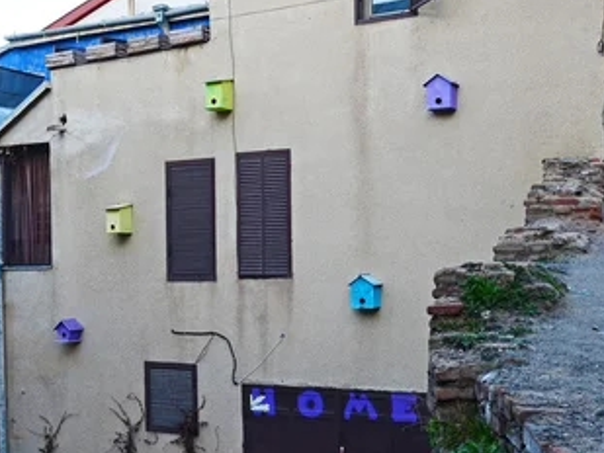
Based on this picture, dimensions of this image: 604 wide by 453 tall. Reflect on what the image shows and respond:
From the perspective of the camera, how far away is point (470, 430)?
216 inches

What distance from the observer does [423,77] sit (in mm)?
11178

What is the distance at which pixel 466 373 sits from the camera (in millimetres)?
5701

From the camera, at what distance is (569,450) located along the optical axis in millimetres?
3959

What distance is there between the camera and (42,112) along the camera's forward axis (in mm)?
13602

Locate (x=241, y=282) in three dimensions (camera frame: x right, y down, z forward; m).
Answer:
(-0.71, 0.66, 12.12)

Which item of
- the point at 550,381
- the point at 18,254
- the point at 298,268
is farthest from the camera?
the point at 18,254

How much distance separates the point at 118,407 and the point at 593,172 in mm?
6454

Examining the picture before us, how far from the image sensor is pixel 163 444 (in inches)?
495

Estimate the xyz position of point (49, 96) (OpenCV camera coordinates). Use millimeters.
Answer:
(-3336, -1722, 13522)

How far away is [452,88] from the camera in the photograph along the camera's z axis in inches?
430

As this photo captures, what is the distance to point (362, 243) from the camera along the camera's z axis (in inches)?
451

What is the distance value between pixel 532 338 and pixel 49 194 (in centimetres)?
890

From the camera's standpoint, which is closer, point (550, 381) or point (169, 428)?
point (550, 381)

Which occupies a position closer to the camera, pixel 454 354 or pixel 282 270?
pixel 454 354

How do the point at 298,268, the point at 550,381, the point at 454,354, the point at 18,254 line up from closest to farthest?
1. the point at 550,381
2. the point at 454,354
3. the point at 298,268
4. the point at 18,254

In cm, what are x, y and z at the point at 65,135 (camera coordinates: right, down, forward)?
(-310, -119, 1339)

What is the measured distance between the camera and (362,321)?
1140cm

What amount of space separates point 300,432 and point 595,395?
7.16 m

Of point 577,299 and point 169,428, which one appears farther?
point 169,428

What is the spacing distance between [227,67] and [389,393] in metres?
4.27

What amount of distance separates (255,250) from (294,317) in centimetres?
91

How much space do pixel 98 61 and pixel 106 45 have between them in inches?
10.0
